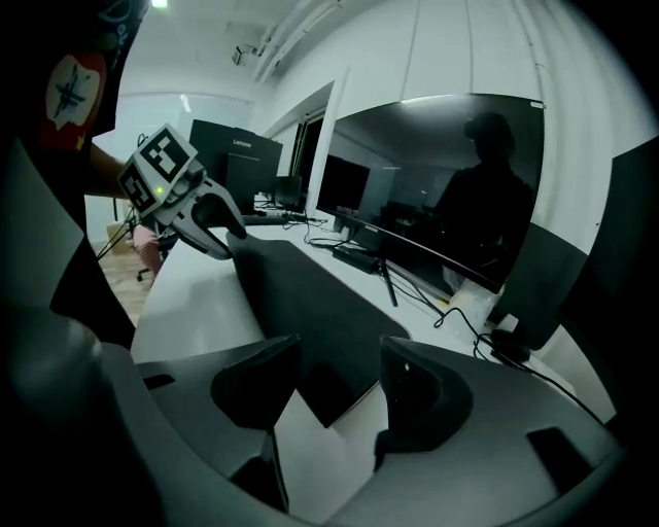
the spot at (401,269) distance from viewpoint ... 44 centimeters
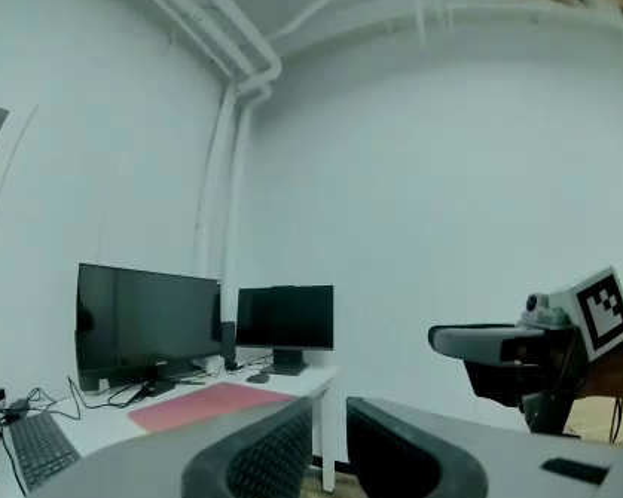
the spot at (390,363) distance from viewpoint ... 103 centimeters
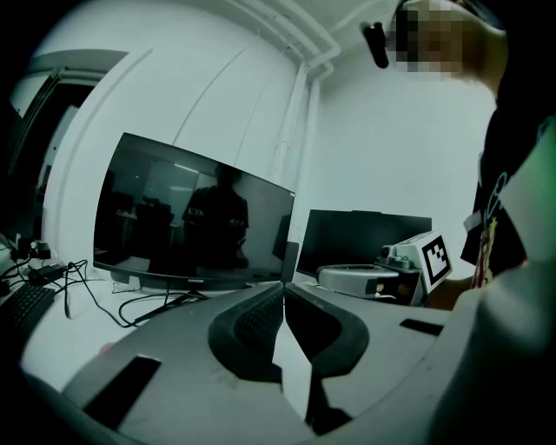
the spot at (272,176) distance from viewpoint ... 68 centimeters
